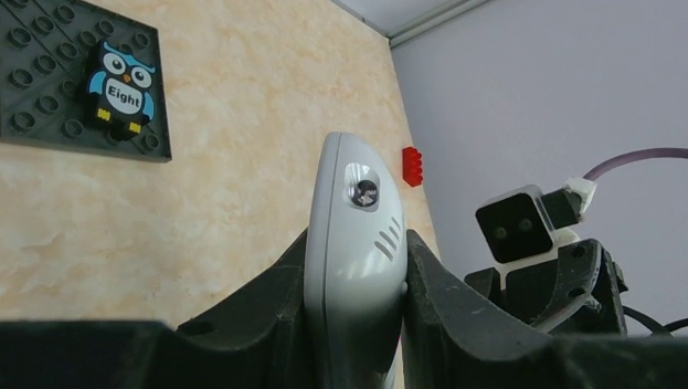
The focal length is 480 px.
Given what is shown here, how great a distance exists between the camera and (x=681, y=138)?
70.2cm

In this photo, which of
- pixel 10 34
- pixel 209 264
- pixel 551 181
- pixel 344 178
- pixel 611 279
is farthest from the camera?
pixel 551 181

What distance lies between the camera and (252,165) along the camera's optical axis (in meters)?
0.52

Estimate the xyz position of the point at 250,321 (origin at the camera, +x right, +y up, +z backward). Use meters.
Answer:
(-0.016, -0.021, -0.081)

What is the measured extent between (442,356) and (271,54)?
1.890 ft

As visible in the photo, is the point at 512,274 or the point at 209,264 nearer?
the point at 512,274

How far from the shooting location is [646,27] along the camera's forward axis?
737 millimetres

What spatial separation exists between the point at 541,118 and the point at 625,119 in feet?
0.43

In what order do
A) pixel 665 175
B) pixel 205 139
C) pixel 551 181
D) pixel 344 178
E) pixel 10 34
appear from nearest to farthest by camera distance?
pixel 344 178 < pixel 10 34 < pixel 205 139 < pixel 665 175 < pixel 551 181

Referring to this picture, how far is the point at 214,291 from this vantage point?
0.43m

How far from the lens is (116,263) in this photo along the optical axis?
1.190 ft

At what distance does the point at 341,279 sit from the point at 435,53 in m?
0.93

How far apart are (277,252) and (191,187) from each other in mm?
120

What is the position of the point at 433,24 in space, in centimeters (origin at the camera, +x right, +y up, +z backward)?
(17.9, 33.9, -93.8)

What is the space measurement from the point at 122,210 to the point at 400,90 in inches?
27.88

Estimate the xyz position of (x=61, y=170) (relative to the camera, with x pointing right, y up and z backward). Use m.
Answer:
(-0.203, 0.017, -0.347)

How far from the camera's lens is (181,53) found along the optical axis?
1.556 ft

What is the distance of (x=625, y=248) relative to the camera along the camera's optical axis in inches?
29.00

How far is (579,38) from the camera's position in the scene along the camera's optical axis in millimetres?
793

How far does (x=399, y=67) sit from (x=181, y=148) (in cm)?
64.8

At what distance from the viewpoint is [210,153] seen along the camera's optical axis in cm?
46.9

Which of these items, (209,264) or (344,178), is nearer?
(344,178)

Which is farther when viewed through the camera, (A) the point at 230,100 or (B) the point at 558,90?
(B) the point at 558,90
